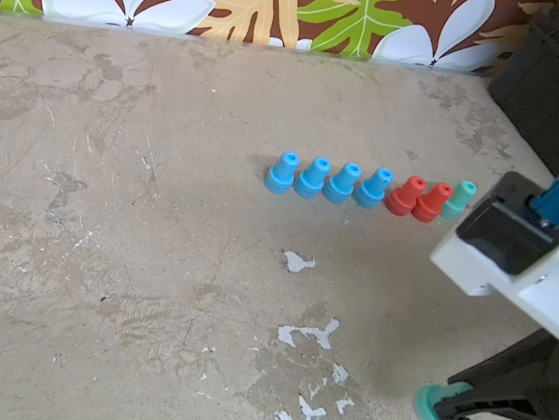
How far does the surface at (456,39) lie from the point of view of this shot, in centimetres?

80.4 centimetres.

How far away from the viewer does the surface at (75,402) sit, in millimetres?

266 millimetres.

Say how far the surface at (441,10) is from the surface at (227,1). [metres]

0.328 metres.

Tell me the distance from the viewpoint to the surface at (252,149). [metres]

0.495 metres.

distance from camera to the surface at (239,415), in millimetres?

316 millimetres.

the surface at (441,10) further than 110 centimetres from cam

No.

